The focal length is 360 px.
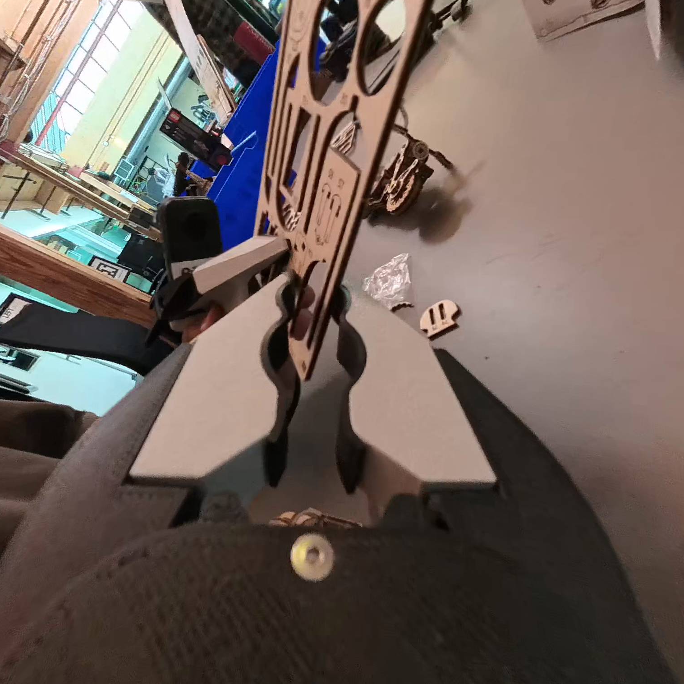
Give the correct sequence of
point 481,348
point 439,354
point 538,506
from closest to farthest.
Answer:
point 538,506
point 439,354
point 481,348

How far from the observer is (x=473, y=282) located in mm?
228

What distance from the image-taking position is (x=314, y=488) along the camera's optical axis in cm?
26.2

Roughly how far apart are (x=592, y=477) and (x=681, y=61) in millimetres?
212

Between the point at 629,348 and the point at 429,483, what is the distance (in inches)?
5.31

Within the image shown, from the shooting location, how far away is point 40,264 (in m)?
1.560

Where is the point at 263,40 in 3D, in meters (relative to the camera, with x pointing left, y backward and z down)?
(0.222, -0.924, -0.850)

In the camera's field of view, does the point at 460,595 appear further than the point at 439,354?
No

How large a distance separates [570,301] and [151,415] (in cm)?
18.5

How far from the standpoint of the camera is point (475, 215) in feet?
0.823

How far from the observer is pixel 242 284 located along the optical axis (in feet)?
0.585

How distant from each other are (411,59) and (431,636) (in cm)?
10.6

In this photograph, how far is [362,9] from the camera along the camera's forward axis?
0.093m

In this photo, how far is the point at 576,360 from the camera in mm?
168

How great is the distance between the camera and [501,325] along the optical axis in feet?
0.663

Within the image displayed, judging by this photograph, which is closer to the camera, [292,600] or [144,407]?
[292,600]

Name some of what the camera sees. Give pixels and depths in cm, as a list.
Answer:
- half-built wooden model [402, 173]: 27.7 cm
- sheet [351, 84]: 10.1 cm

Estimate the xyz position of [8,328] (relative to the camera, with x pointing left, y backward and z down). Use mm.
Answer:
(1071, -1083, -49)
